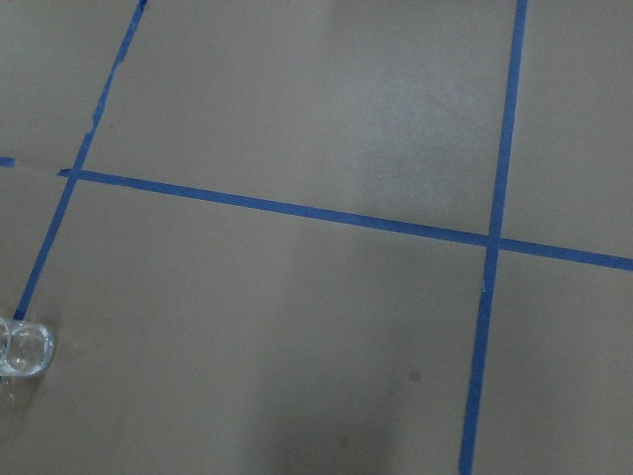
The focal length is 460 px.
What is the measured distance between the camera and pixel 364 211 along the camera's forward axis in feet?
1.349

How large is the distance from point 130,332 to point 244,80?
266 millimetres

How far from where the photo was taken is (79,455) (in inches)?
14.84

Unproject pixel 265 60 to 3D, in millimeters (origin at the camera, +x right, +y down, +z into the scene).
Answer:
(-53, -179, 469)

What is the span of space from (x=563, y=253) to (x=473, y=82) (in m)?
0.179

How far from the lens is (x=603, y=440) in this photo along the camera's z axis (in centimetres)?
34.0

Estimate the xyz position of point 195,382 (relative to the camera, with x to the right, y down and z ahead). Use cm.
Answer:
(-10.3, 12.3, 38.4)

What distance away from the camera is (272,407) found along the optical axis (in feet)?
1.221

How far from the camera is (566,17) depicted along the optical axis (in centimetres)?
44.6

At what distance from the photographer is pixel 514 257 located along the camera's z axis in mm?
386

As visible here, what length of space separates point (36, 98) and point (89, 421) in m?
0.338

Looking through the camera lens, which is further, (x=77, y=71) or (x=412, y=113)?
(x=77, y=71)

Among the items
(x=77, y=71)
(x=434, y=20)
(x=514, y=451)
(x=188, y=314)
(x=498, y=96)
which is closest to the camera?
(x=514, y=451)

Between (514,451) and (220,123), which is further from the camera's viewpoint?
(220,123)

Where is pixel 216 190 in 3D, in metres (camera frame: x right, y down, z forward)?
(-0.096, -0.043, 0.433)

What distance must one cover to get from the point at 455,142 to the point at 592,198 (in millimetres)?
125

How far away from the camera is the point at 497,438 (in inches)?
13.72

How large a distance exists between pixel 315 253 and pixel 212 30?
27.2cm

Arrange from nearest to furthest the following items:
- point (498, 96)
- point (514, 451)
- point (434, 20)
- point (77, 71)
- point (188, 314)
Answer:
point (514, 451) → point (188, 314) → point (498, 96) → point (434, 20) → point (77, 71)

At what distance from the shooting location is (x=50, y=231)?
43.9 cm

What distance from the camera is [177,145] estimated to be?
1.481 ft

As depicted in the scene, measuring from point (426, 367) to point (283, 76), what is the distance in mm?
308
